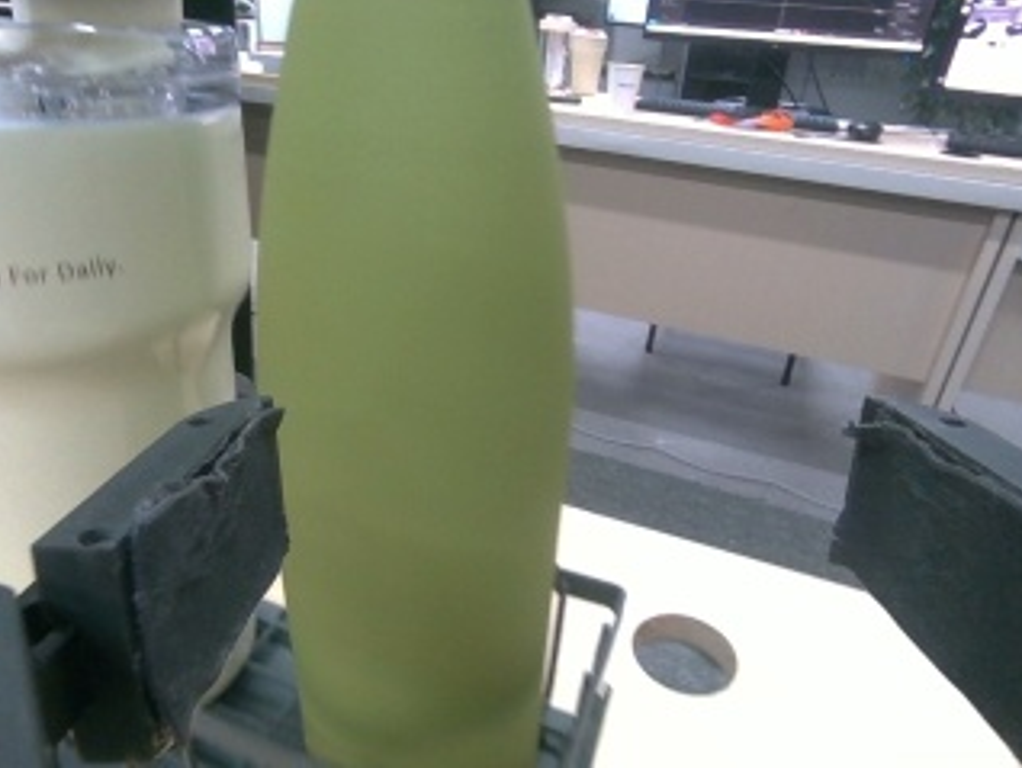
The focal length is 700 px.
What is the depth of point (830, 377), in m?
2.14
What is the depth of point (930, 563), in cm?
8.1
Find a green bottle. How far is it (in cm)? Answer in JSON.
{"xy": [416, 358], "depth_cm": 12.6}
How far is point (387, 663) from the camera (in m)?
0.15
